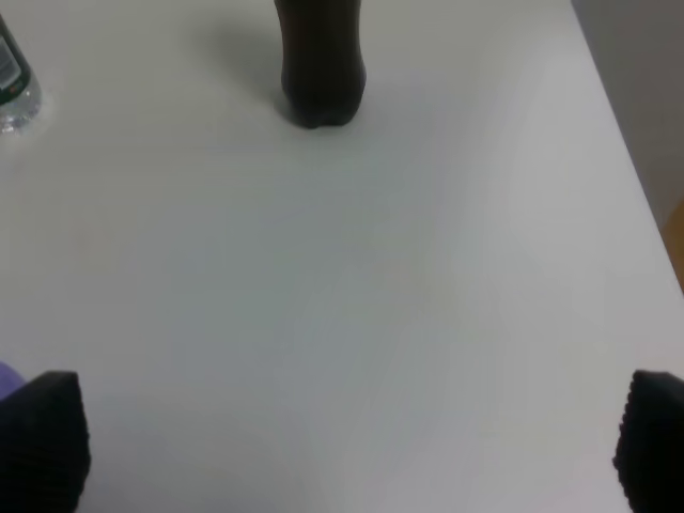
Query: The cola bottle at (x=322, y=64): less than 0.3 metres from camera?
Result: No
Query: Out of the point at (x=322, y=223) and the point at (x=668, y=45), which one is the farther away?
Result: point at (x=668, y=45)
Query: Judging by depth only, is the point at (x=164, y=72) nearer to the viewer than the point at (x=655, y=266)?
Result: No
